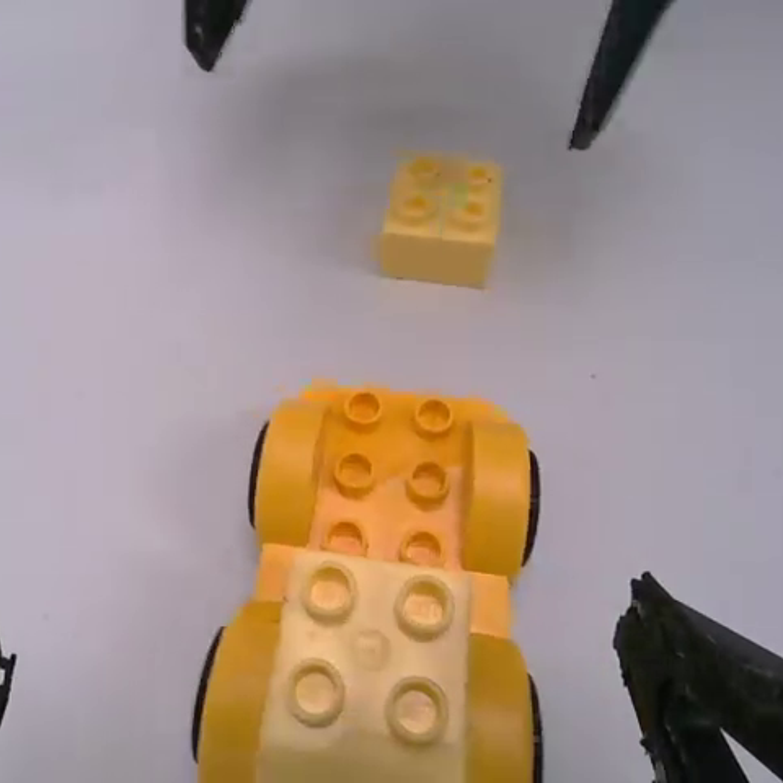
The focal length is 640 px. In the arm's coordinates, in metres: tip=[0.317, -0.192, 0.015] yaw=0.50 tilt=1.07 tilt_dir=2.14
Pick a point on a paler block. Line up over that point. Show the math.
Paler block: at (372, 718)
Going straight down, the gripper lands at: (314, 651)
Error right in the picture ~ 0.009 m
Error up in the picture ~ -0.011 m
Picture right, in the arm's axes = (cos(yaw), sin(yaw)) = (cos(0.50), sin(0.50)) = (0.878, 0.479)
Picture up, in the arm's axes = (-sin(yaw), cos(yaw)) = (-0.479, 0.878)
Move = error right * picture right + error up * picture up = 0.009 * (0.878, 0.479) + (-0.011) * (-0.479, 0.878) = (0.013, -0.005) m
New position = tip + move = (0.317, -0.192) + (0.013, -0.005) = (0.330, -0.197) m
Distance to move = sqrt(0.013**2 + (-0.005)**2) = 0.014 m
Lined up before moving (within 0.02 m)? 0.014 < 0.02, so yes
